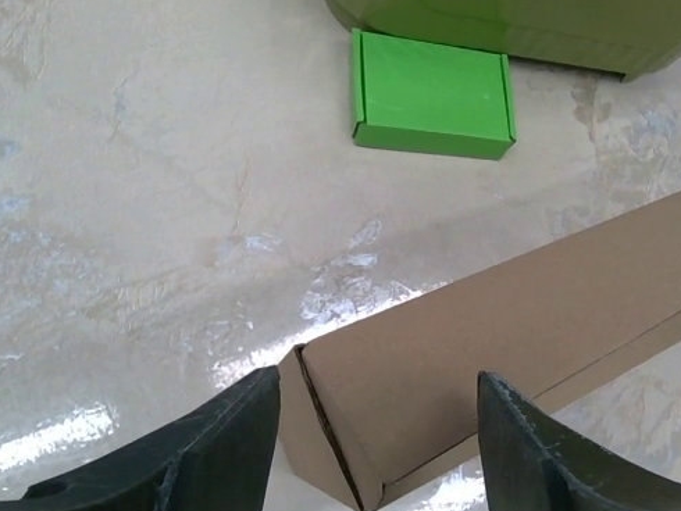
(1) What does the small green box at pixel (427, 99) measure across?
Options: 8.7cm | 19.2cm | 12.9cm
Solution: 8.7cm
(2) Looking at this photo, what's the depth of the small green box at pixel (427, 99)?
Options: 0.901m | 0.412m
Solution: 0.412m
